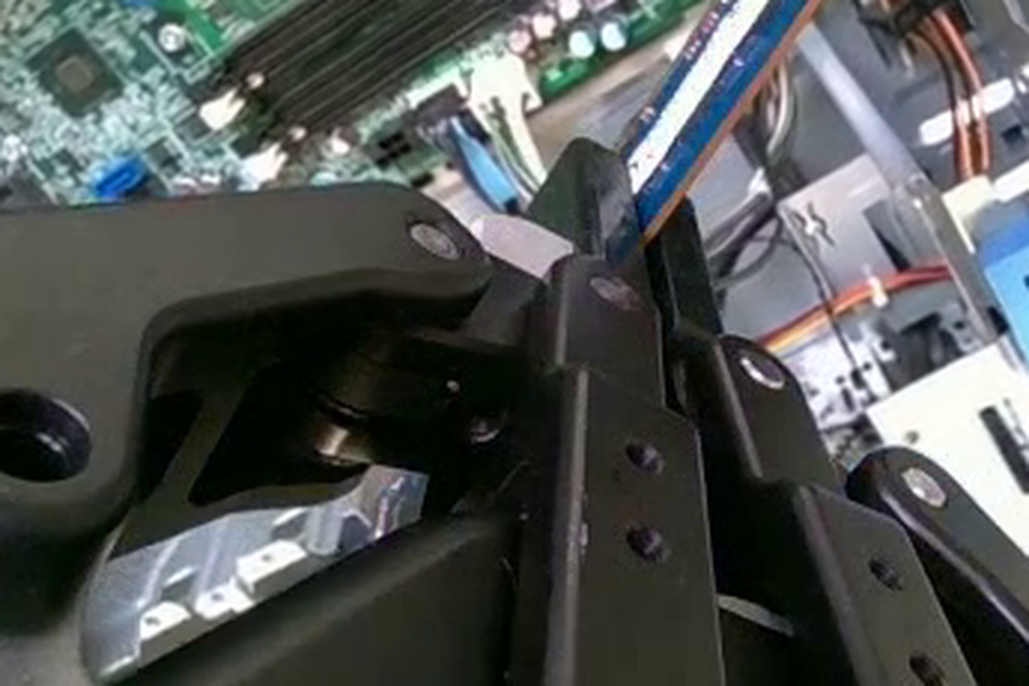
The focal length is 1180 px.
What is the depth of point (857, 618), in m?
0.086
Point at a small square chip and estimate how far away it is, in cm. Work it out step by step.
Pixel: (73, 70)
Edges: (51, 44), (97, 103)
Size in pixels = √((97 − 51)² + (103 − 44)²) = 75 px
Real size ≈ 2.2 cm
Depth = focal length × real size ÷ size in pixels = 1180 × 2.2 ÷ 75 = 34.6 cm
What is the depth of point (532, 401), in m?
0.104
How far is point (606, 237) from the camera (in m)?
0.142
